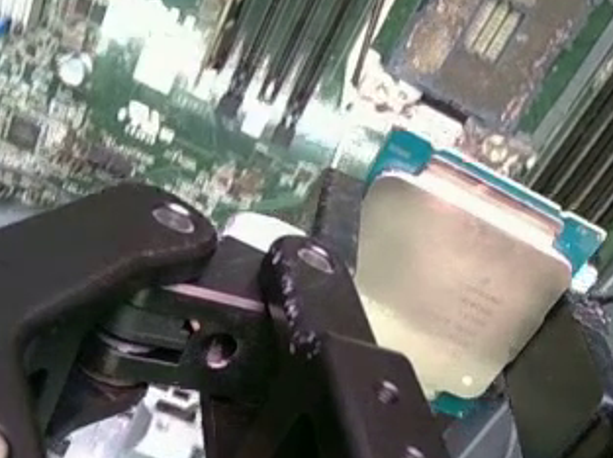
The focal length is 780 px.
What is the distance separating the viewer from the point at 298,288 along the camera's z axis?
101 millimetres

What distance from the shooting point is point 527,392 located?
0.467ft

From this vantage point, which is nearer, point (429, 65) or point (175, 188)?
point (429, 65)

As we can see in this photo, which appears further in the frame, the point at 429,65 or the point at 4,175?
the point at 4,175

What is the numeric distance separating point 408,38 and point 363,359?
196mm

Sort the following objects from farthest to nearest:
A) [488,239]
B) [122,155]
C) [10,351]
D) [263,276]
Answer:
[122,155], [488,239], [263,276], [10,351]

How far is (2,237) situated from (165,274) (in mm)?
19

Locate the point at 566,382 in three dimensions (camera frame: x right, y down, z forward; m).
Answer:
(0.046, 0.027, 0.132)

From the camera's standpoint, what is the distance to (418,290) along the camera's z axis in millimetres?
146

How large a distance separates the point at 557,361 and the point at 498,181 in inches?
1.37

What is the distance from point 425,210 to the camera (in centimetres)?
13.8

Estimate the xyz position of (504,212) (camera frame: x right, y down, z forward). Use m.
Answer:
(0.036, -0.003, 0.139)

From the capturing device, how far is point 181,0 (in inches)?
10.71

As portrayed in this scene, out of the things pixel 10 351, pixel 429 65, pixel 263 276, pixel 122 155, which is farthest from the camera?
pixel 122 155

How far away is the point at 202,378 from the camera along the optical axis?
105 mm

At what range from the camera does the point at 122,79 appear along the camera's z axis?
28.8 centimetres

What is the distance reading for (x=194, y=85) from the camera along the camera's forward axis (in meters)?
0.29

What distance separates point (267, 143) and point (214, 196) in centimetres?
3.1

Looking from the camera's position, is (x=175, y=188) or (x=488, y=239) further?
(x=175, y=188)

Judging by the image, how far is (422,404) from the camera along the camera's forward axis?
0.278 ft

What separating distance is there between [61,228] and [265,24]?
0.19 metres

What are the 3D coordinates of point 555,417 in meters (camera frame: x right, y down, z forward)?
(0.044, 0.033, 0.131)

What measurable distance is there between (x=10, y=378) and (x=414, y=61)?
0.22 metres
